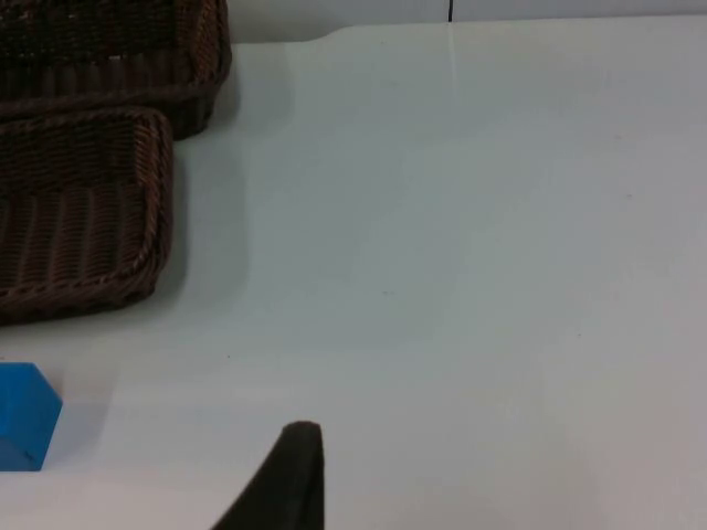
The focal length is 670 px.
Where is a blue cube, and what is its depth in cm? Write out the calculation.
Location: (30, 405)
Edges: (30, 363), (30, 470)
Size in pixels = 470 - 363 = 107 px
Physical size ~ 6.6 cm
Depth = focal length * physical size / size in pixels = 670 * 6.6 / 107 = 41.3 cm
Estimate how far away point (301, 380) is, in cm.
44.8
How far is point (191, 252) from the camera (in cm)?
52.8
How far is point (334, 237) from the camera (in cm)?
53.1
